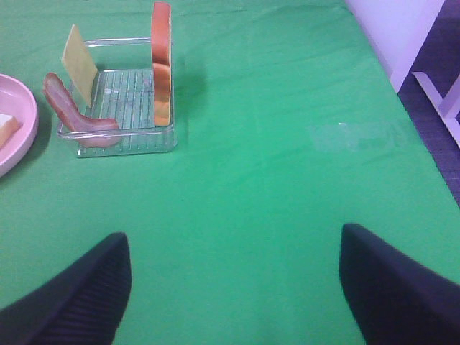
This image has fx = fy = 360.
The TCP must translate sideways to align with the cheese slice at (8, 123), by 10.6 in left.
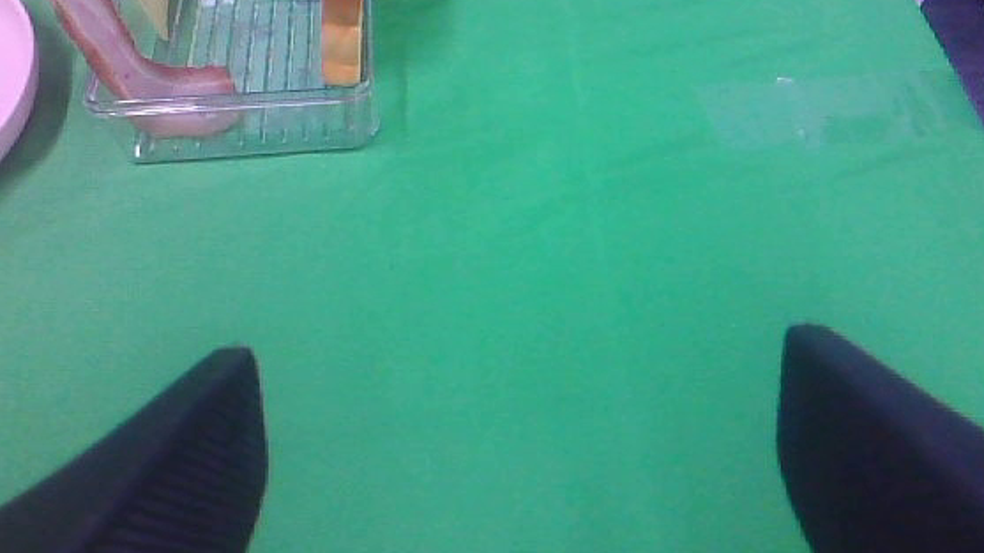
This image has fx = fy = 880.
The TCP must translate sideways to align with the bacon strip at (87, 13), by 7.5 in left.
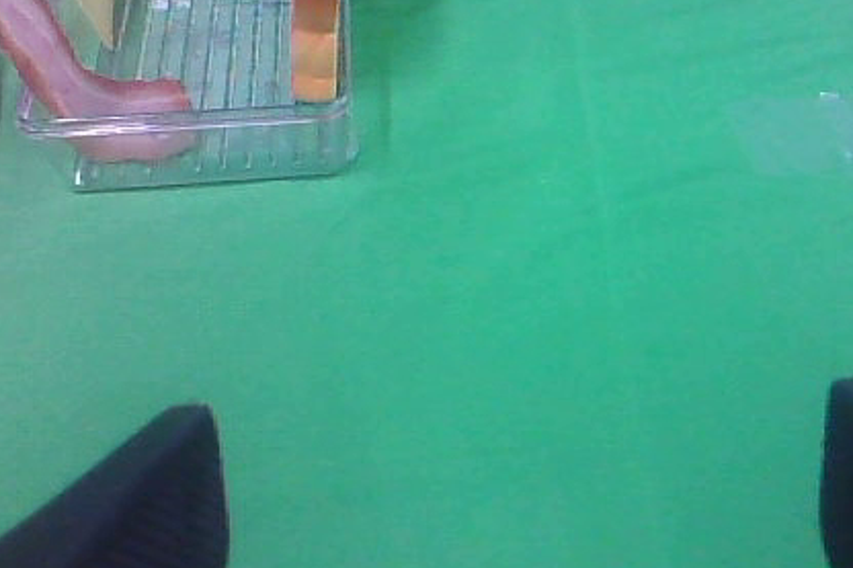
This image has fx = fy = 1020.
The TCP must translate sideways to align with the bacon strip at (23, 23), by 7.5 in left.
